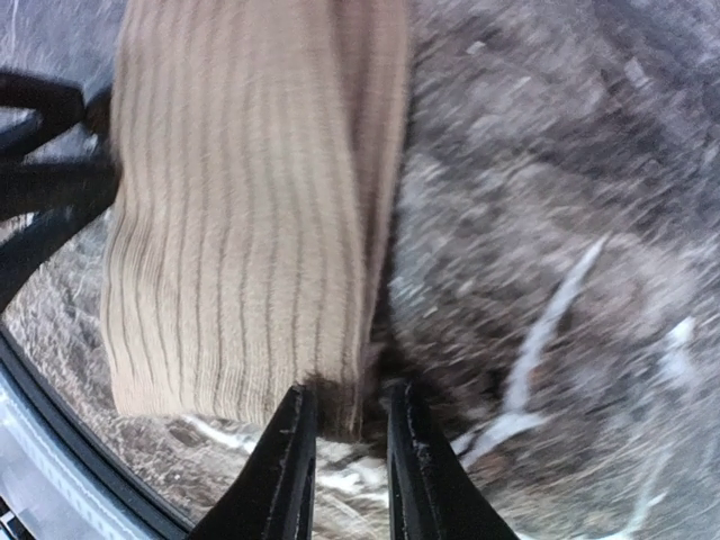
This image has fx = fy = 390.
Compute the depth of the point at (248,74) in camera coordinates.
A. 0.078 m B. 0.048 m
A.
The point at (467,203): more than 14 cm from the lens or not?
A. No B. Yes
A.
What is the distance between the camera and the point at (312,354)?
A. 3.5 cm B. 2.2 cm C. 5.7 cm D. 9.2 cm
D.
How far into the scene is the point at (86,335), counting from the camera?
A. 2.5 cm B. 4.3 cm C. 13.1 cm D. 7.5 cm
C.
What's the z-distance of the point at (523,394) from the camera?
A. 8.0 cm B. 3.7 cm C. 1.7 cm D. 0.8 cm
A.
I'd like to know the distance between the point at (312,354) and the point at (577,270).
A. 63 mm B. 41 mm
A.
